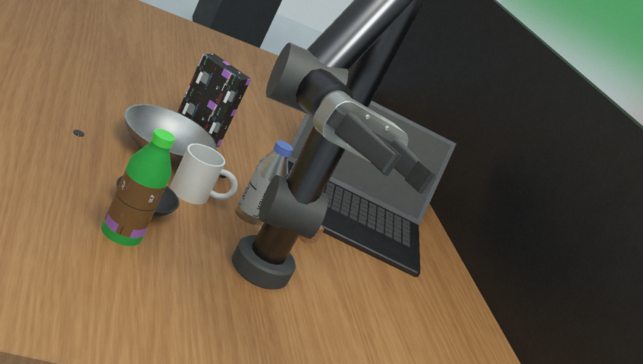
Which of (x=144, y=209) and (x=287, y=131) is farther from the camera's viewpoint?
(x=287, y=131)

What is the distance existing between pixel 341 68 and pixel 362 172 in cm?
66.4

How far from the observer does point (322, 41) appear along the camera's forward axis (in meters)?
1.013

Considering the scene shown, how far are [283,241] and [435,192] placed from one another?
0.695 metres

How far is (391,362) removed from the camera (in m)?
1.215

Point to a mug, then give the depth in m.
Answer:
[201, 175], 1.319 m

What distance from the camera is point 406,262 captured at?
1.499 m

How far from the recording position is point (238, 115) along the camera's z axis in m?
1.756

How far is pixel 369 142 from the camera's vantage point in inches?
33.30

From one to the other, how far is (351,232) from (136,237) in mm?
466

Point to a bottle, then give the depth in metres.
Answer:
(139, 191), 1.114 metres

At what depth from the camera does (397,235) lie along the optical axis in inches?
62.08

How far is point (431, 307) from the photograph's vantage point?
4.654 feet

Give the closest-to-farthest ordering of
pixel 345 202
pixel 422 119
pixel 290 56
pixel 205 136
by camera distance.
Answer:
pixel 290 56 < pixel 205 136 < pixel 345 202 < pixel 422 119

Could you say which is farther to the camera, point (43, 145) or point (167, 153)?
point (43, 145)

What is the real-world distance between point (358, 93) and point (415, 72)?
1020mm

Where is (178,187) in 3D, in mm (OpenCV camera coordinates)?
(-235, 9, 1336)

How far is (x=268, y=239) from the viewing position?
121.1cm

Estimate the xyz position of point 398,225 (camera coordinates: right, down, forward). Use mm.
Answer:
(153, 87, 1618)
